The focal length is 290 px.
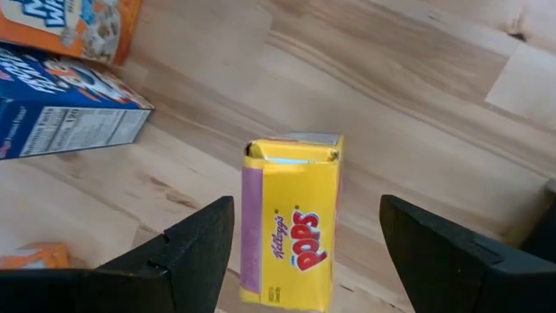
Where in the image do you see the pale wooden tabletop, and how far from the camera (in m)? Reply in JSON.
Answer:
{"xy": [395, 76], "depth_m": 0.219}

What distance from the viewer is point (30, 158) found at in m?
0.298

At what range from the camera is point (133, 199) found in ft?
0.919

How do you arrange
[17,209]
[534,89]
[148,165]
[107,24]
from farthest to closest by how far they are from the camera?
[17,209] > [148,165] > [107,24] > [534,89]

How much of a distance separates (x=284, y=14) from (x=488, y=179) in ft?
0.663

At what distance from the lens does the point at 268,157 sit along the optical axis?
0.117 meters

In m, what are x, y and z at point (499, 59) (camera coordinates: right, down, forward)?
(0.159, -0.069, 0.204)

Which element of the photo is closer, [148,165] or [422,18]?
[422,18]

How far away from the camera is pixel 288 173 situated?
4.52 inches

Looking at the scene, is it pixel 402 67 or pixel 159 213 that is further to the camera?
pixel 159 213

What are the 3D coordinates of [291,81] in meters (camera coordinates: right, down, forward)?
(0.011, -0.061, 0.235)

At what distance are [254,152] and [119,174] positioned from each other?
0.214 m

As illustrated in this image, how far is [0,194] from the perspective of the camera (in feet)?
1.022

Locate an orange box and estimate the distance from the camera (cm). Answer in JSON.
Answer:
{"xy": [80, 21], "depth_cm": 20.8}

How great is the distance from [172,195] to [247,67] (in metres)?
0.135

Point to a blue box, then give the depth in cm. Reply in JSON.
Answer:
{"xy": [56, 108], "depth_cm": 17.1}

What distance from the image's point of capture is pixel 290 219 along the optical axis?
0.117 metres

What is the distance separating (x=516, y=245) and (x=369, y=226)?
11.0 centimetres

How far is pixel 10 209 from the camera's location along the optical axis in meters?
0.312

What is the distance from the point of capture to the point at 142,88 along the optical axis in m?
0.263

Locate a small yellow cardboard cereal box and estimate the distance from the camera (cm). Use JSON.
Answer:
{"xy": [291, 223], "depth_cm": 11.7}
